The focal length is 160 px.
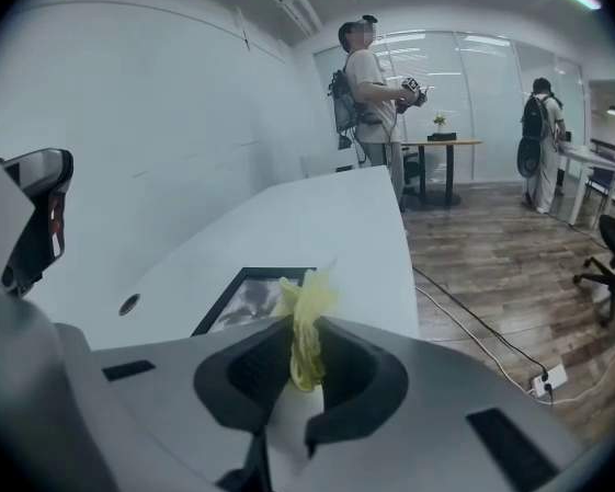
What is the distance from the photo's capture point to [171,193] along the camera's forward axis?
610 mm

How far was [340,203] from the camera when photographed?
37.6cm

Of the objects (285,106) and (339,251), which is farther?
(285,106)

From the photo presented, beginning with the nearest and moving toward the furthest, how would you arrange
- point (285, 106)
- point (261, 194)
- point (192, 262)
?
1. point (192, 262)
2. point (261, 194)
3. point (285, 106)

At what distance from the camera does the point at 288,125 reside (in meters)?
1.449

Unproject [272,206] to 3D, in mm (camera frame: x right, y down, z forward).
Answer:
(-111, -124, 506)

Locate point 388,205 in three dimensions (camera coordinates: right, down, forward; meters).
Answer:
(0.161, -0.079, 0.302)

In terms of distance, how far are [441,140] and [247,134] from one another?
189.8 centimetres

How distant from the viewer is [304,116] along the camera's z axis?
5.711ft

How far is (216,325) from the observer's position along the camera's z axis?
0.521 ft

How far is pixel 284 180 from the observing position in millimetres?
1410

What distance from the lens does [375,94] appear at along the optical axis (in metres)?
0.682

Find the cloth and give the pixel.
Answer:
(305, 324)

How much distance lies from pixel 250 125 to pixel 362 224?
123.2cm

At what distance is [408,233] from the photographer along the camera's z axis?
4.440ft

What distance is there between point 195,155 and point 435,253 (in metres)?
1.683

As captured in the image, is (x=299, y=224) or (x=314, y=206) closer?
(x=299, y=224)

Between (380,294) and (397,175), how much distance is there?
107.1 cm
